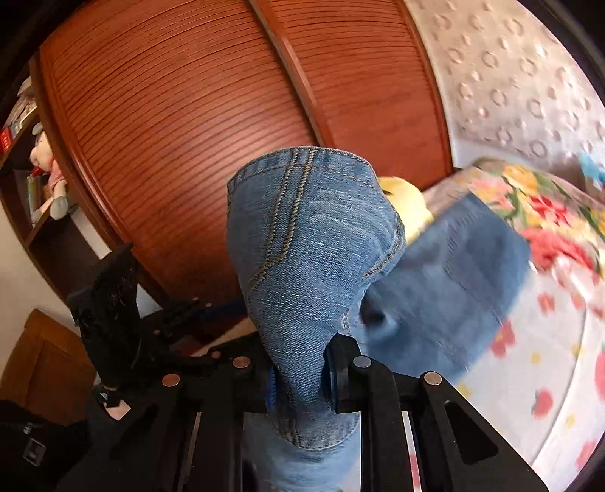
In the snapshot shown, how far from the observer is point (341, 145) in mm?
809

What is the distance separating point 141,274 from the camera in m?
0.683

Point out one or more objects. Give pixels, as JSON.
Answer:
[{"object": "bed", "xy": [537, 363]}, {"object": "jeans", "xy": [306, 257]}]

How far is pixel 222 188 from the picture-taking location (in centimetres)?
70.3
